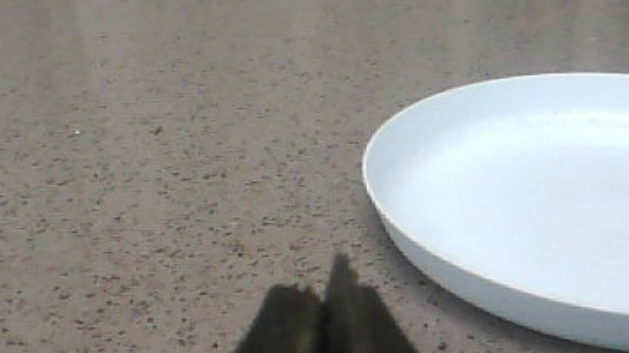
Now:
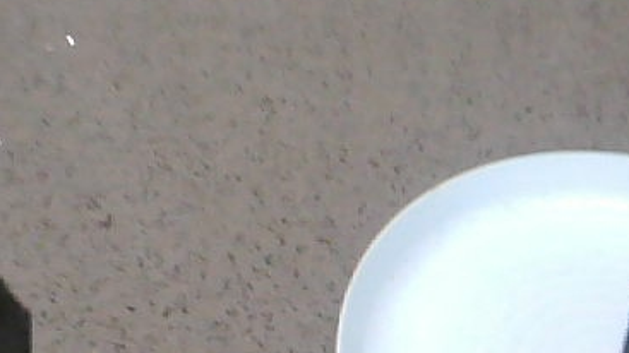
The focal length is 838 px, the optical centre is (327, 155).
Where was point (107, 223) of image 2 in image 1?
[158, 132]
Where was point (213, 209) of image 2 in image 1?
[254, 127]
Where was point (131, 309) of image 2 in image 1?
[175, 176]
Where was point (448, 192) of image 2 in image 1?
[468, 100]
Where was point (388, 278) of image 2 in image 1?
[412, 150]
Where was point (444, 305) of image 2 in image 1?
[464, 179]
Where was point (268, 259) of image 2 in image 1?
[302, 153]
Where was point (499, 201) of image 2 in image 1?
[514, 116]
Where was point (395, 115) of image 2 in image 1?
[420, 82]
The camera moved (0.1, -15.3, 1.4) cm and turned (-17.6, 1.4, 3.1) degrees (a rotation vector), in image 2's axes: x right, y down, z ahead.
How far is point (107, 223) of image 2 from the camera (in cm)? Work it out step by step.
In image 1: (158, 132)
Lens distortion: small
Without the rotation = (158, 132) rotated by (17.6, -1.4, -3.1) degrees = (118, -126)
Parallax in y = -126 - 223 = -349 px
Pixels from centre = -126 - 155 = -281 px
Depth = (focal length * move down - pixels from centre * move ahead) / parallax = (838 * (-15.3) - (-281) * 1.4) / (-349) = (-12821.4 - (-393.4)) / (-349) = -12428 / (-349) = 35.6 cm
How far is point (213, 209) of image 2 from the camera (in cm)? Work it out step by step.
In image 1: (254, 127)
Lens distortion: small
Without the rotation = (254, 127) rotated by (17.6, -1.4, -3.1) degrees = (219, -137)
Parallax in y = -137 - 209 = -346 px
Pixels from centre = -137 - 155 = -292 px
Depth = (focal length * move down - pixels from centre * move ahead) / parallax = (838 * (-15.3) - (-292) * 1.4) / (-346) = (-12821.4 - (-408.8)) / (-346) = -12412.6 / (-346) = 35.9 cm
